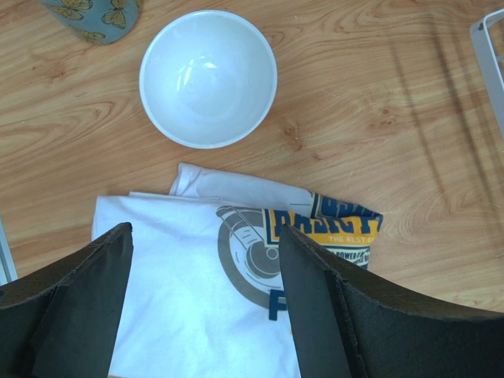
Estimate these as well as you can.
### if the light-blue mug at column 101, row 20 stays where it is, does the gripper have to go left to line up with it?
Yes.

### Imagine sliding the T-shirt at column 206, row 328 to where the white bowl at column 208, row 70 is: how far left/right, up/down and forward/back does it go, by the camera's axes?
0.2 cm to the right; 24.5 cm up; 0.9 cm forward.

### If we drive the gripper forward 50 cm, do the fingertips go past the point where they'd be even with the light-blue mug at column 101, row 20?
Yes.

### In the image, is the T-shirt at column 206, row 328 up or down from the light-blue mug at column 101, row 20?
Down.

